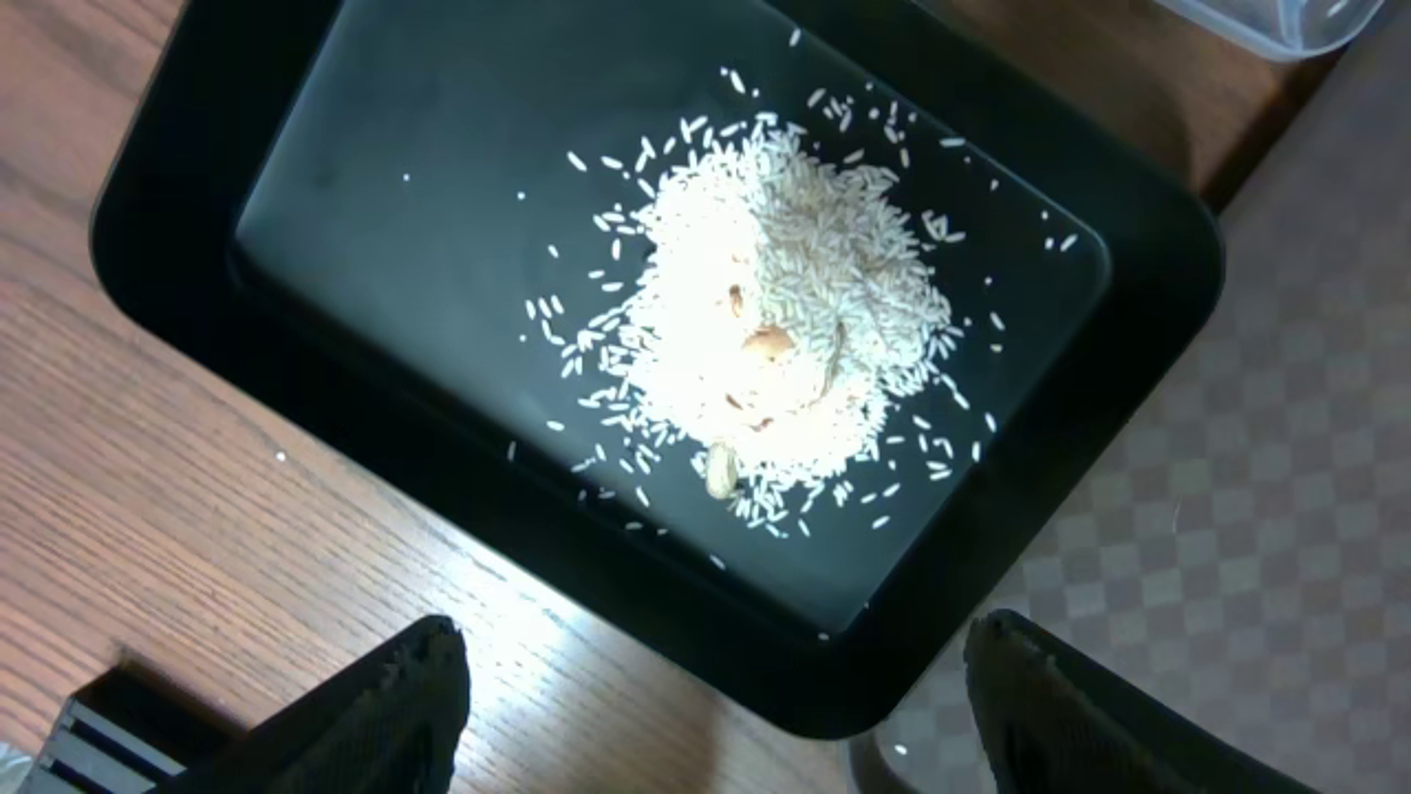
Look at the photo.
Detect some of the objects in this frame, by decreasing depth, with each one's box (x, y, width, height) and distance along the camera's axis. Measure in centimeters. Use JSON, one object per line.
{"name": "beige nut", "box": [706, 441, 33, 60], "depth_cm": 23.7}
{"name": "gray checkered mat", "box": [880, 7, 531, 787], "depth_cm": 23.4}
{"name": "black tray", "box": [93, 0, 1128, 739], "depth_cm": 23.3}
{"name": "beige nut", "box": [743, 326, 51, 38], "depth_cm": 21.5}
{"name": "white rice pile", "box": [591, 126, 359, 392], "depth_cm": 21.5}

